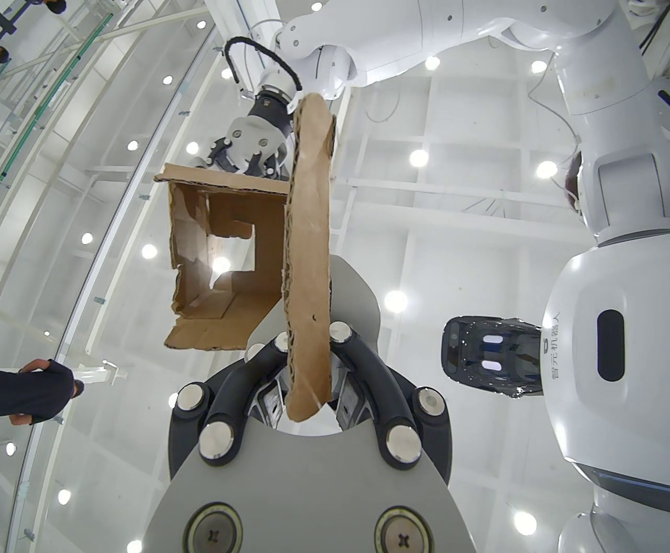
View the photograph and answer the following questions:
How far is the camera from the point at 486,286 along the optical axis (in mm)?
3330

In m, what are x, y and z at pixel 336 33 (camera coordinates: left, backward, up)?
(-0.023, -0.286, 0.282)

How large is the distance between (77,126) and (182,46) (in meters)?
2.448

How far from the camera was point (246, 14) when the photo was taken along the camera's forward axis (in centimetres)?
238.9

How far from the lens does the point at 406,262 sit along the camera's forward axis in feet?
11.731

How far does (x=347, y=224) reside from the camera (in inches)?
153.05

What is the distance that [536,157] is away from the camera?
347.6cm

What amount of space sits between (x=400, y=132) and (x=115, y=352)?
230.53 inches

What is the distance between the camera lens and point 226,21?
8.100 feet

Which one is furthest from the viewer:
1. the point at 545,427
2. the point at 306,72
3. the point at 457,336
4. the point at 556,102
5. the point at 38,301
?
the point at 38,301

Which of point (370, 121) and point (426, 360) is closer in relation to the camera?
point (426, 360)

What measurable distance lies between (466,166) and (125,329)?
237.34 inches

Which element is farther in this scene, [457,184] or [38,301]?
[38,301]

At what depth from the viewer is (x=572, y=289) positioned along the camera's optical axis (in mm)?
266

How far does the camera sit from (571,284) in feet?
0.891

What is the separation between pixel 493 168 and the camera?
3.608 m

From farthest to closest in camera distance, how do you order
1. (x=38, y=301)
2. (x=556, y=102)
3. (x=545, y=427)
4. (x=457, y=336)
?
(x=38, y=301), (x=556, y=102), (x=545, y=427), (x=457, y=336)

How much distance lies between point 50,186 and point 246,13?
4.330 metres

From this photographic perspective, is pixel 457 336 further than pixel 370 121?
No

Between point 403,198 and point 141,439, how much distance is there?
5401mm

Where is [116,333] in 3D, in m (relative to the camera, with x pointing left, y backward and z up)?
(3.331, -4.130, -1.077)

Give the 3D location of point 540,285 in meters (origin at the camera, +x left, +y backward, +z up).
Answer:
(-3.014, -3.185, -0.219)

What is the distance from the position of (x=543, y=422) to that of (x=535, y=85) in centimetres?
486.1
